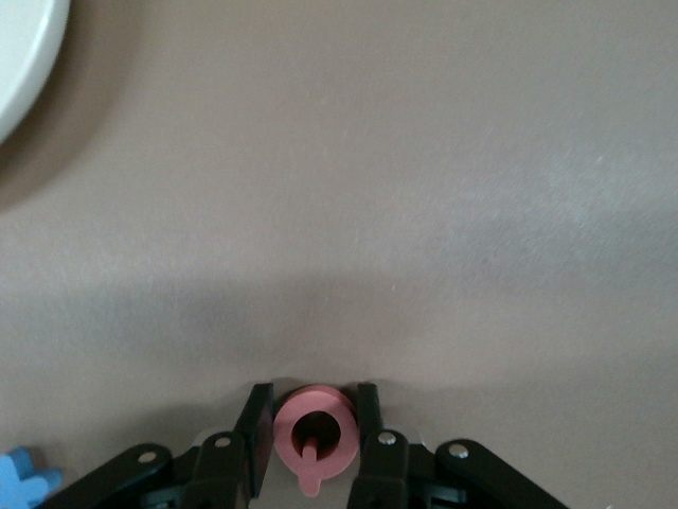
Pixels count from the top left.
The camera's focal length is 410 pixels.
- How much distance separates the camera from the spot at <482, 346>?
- Estimated at 15.8 centimeters.
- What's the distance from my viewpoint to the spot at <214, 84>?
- Somewhere near 17.0 centimeters.
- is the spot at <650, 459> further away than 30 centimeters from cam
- No
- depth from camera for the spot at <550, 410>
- Somewhere near 15.5 centimeters.
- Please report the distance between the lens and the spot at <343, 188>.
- Looks like 16.4 centimeters.
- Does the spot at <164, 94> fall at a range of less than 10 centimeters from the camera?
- No
